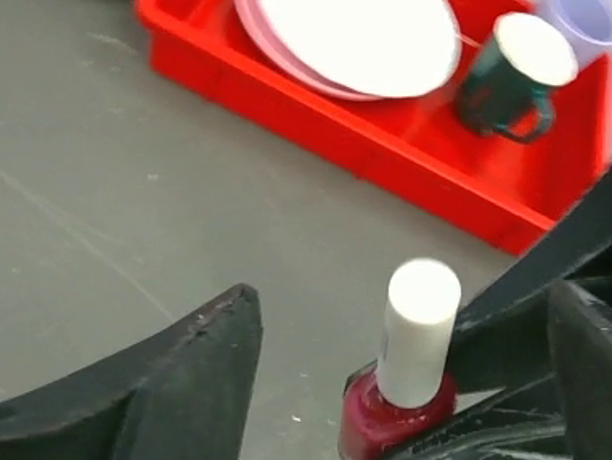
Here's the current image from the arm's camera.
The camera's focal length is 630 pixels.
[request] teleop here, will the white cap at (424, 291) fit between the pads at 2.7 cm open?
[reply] yes
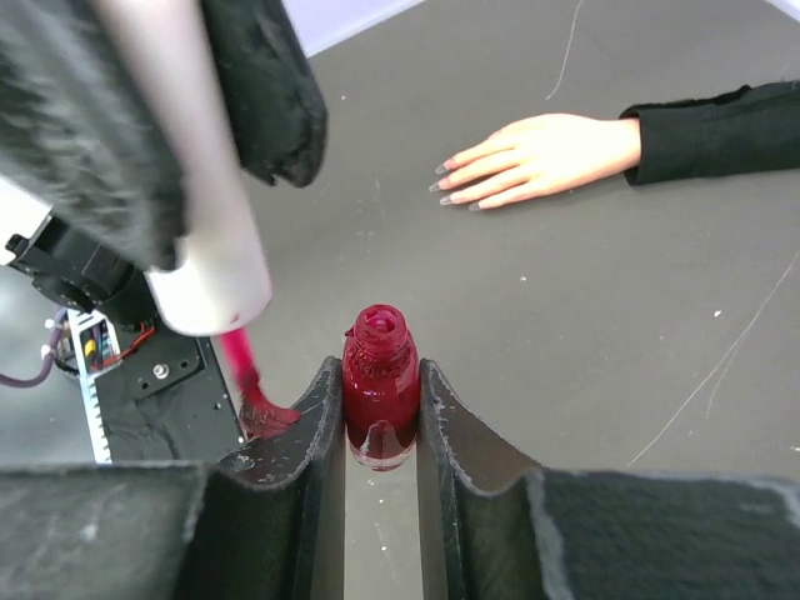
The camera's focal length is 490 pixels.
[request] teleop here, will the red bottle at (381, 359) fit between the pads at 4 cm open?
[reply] yes
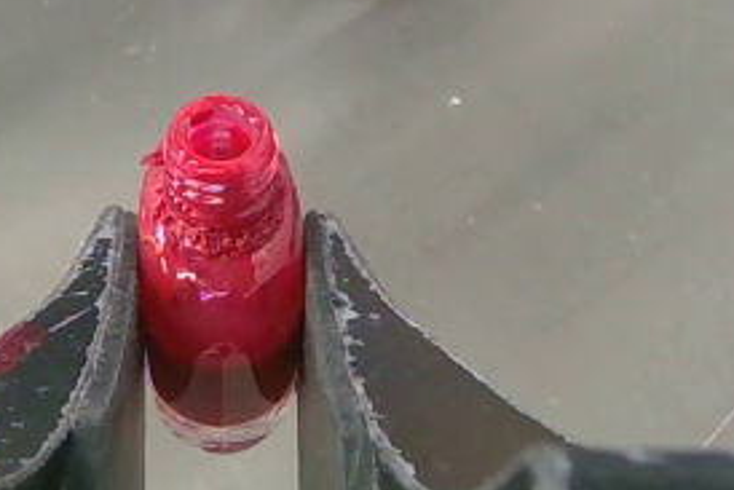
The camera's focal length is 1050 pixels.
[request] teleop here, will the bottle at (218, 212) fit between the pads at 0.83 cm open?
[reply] no
